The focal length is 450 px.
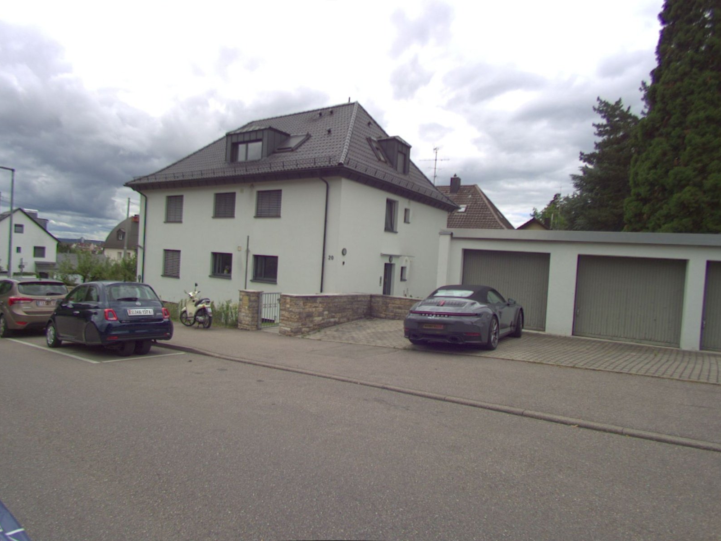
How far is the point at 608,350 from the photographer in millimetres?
10450

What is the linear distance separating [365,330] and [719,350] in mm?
8532

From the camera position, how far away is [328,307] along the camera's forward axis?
42.8 ft

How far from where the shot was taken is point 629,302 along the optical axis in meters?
12.0

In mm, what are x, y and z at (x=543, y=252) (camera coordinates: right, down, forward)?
(4981, -493, 12590)

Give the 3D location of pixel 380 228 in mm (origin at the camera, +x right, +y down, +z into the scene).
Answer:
(845, -1808, 19801)

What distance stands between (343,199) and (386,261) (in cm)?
430

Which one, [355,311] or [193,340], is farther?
[355,311]

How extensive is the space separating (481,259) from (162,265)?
56.6ft

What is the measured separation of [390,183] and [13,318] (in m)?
13.9

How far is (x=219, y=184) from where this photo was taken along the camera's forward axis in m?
20.4

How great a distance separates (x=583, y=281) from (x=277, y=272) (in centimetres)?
1141

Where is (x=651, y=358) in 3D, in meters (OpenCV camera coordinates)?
(5.80, 1.71, 9.36)

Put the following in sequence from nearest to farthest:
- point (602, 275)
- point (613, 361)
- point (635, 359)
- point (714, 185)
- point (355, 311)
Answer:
point (613, 361) → point (635, 359) → point (602, 275) → point (355, 311) → point (714, 185)

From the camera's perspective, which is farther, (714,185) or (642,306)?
(714,185)

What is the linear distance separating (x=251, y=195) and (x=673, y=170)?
23569 millimetres

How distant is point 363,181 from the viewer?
1805 centimetres

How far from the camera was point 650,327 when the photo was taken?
1176 cm

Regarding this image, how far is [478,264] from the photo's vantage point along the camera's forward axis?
1353 cm

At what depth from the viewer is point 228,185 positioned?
2038 cm

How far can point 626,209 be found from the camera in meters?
30.1

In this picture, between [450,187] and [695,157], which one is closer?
[695,157]

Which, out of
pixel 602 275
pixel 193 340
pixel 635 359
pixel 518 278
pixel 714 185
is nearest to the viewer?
pixel 635 359
